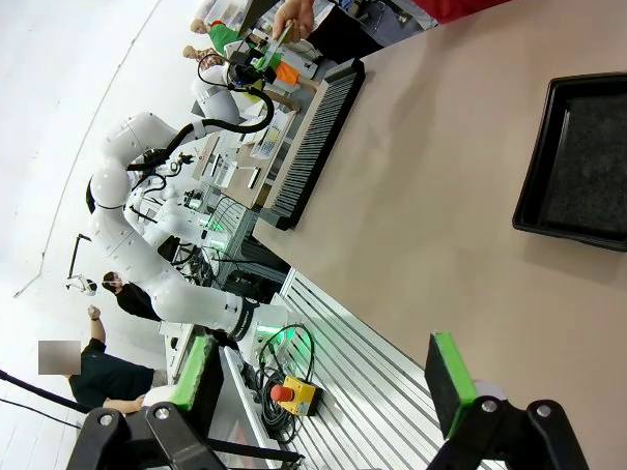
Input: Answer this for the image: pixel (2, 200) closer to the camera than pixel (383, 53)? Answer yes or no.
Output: No
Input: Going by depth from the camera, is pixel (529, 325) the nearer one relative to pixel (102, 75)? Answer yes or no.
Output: Yes
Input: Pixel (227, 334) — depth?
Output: 103.7 cm
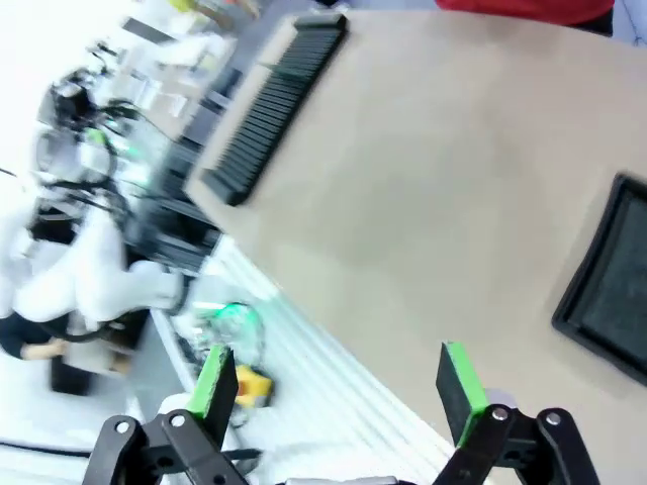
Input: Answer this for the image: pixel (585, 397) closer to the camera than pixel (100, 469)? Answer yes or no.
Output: No
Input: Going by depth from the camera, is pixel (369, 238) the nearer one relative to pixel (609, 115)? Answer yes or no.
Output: No
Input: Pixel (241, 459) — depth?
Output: 64.7 cm
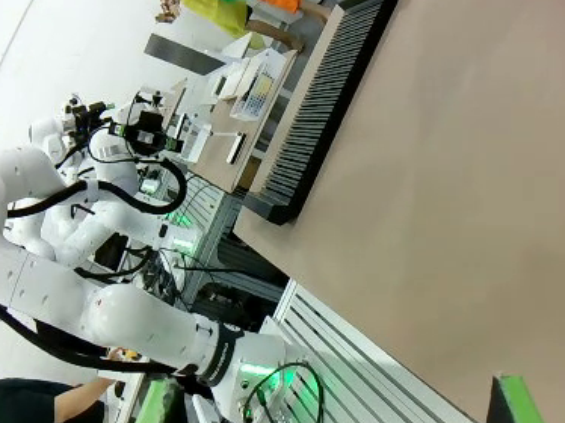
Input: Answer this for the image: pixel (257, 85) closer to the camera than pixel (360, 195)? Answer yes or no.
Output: No
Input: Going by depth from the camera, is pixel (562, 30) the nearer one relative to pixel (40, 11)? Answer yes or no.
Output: Yes
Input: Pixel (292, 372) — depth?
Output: 100.7 cm
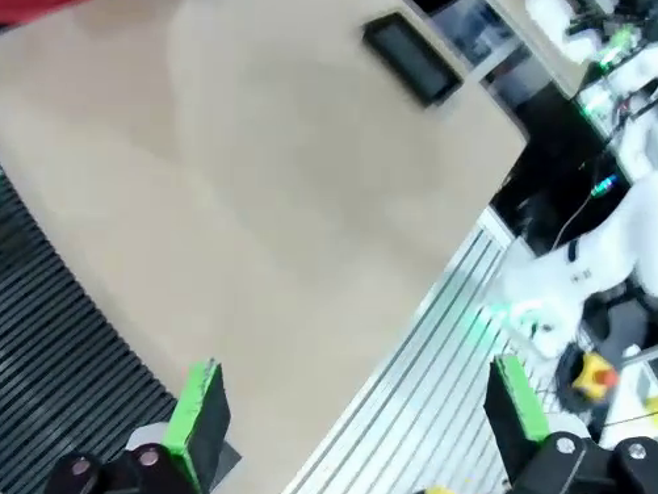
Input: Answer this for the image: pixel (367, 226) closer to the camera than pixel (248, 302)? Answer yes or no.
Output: No
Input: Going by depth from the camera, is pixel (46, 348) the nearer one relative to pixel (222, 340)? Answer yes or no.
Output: Yes
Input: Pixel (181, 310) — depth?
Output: 44.1 cm
